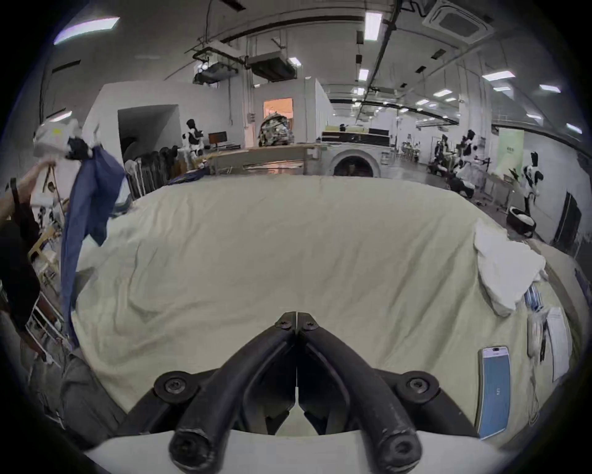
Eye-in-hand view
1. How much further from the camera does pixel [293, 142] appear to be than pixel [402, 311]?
1.11 m
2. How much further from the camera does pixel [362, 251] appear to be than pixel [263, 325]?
0.12 m
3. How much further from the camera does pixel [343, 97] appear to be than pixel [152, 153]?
2.36 m
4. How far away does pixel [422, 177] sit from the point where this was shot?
4.18 m
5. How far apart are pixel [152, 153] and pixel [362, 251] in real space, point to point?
5.53 m
